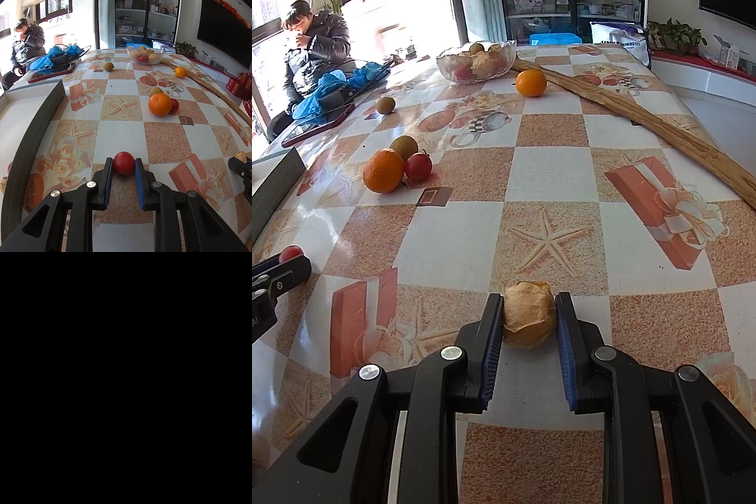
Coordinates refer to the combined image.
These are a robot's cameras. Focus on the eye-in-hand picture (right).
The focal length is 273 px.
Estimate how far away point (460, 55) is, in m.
0.320
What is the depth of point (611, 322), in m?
0.121
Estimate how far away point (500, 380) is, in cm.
10.7
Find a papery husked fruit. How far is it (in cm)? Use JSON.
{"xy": [528, 319], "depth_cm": 9.7}
